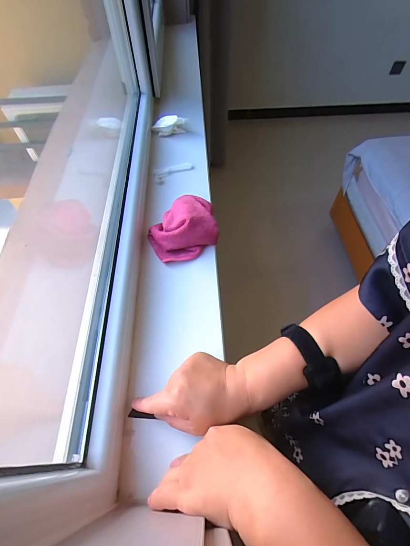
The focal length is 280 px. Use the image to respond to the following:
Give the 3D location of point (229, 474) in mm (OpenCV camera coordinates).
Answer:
(19, 158, 220)

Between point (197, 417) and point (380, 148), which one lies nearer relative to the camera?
point (197, 417)

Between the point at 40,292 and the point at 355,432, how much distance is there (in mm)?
470

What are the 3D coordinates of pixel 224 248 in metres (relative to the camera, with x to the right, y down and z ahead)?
(0.155, -0.197, 2.253)

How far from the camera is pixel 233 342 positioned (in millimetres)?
2633

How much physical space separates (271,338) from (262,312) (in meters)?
0.271

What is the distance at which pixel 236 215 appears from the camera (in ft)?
6.850

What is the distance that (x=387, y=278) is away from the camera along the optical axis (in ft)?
0.900

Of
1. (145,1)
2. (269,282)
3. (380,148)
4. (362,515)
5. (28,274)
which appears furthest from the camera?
(269,282)

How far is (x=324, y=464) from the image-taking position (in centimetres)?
30.1

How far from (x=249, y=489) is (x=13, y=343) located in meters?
0.399

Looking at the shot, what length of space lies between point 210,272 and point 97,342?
0.667ft

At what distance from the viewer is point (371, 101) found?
2.256 metres

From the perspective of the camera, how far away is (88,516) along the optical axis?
0.227 m

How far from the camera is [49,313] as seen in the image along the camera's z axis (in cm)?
44.2

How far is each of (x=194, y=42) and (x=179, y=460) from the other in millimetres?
1253

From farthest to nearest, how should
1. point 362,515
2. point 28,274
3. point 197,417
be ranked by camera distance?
point 28,274 → point 197,417 → point 362,515

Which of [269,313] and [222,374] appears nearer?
[222,374]

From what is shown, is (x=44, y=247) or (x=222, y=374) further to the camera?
(x=44, y=247)

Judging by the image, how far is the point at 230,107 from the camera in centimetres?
248.9

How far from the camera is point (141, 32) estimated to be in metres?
0.633

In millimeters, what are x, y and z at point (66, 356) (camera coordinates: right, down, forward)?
(-191, 115, 385)

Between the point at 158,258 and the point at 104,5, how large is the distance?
56.4 centimetres
